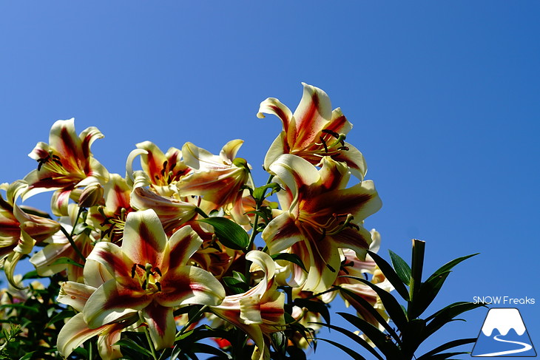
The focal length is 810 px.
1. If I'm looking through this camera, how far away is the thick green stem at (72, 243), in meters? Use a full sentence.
The thick green stem at (72, 243) appears at a camera distance of 1.289 m.
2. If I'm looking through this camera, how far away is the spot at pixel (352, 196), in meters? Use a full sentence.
The spot at pixel (352, 196) appears at a camera distance of 1.107 m.
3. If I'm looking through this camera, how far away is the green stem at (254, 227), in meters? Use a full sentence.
The green stem at (254, 227) appears at a camera distance of 1.142 m.
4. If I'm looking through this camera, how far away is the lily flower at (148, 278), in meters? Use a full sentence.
The lily flower at (148, 278) appears at a camera distance of 1.033 m.
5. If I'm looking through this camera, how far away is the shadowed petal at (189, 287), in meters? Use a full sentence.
The shadowed petal at (189, 287) appears at a camera distance of 1.026 m.
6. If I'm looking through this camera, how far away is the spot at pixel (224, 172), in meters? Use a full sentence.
The spot at pixel (224, 172) appears at a camera distance of 1.186 m.
